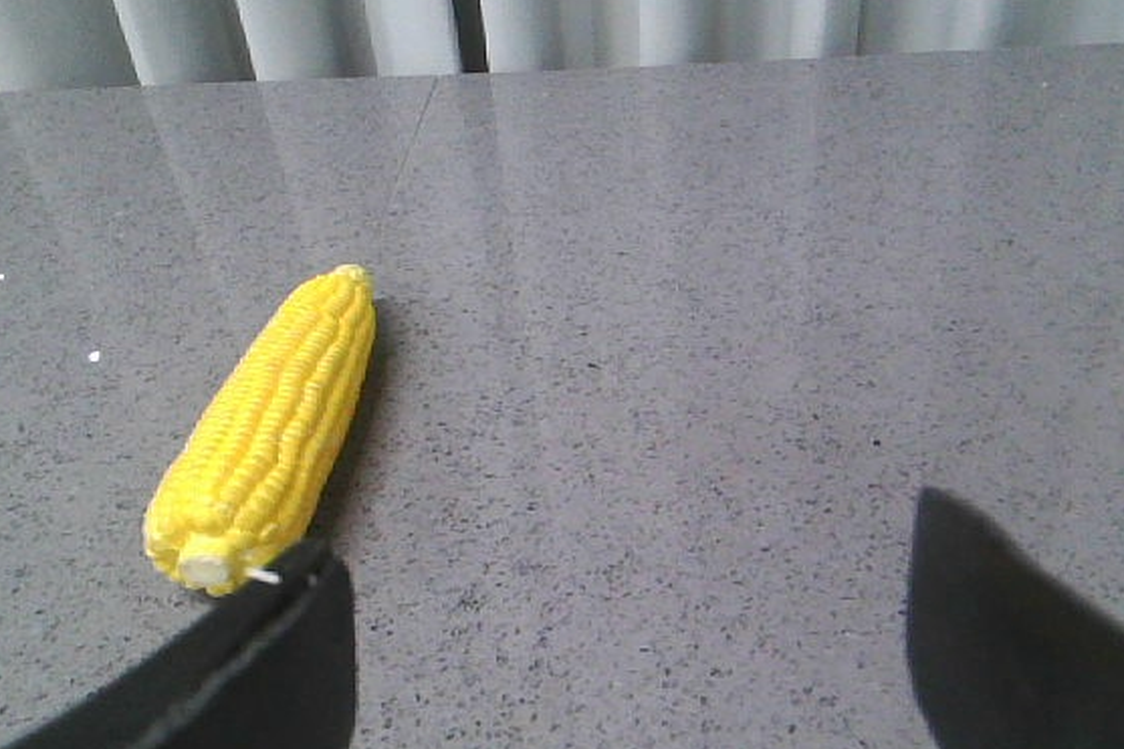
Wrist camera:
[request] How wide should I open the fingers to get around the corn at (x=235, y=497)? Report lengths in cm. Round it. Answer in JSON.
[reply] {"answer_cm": 5}
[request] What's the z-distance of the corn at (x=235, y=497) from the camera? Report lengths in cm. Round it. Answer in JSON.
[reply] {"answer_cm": 32}
